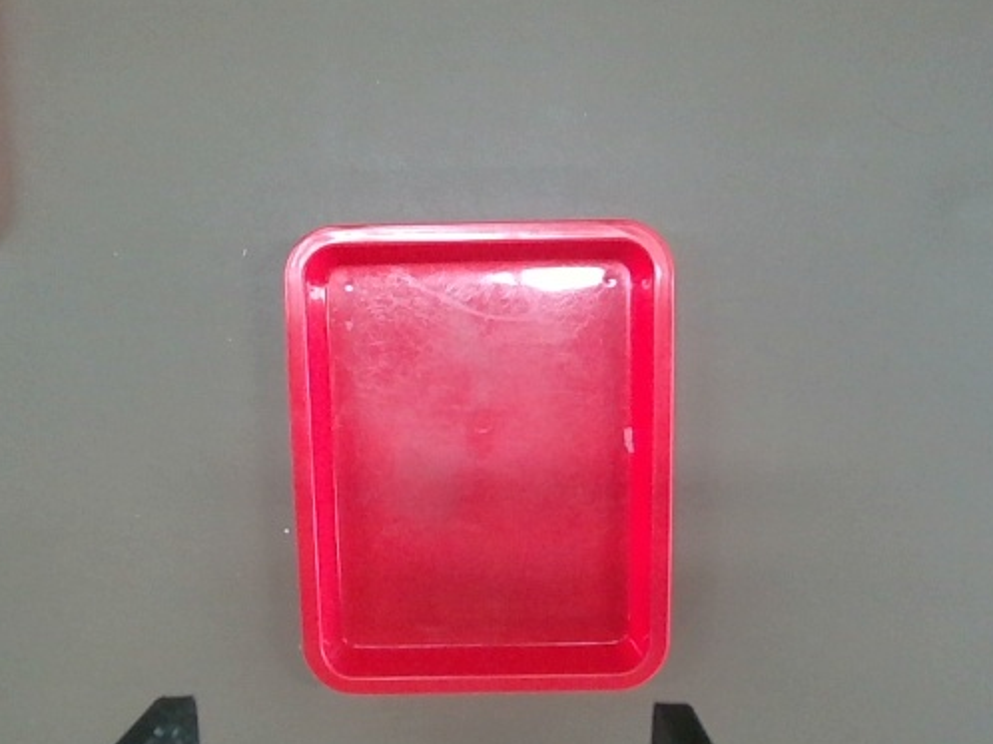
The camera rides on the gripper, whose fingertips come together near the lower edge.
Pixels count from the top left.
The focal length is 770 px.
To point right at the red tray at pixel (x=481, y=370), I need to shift 13 mm to the right and 62 mm up.
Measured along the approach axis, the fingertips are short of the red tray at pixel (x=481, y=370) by 407 mm.
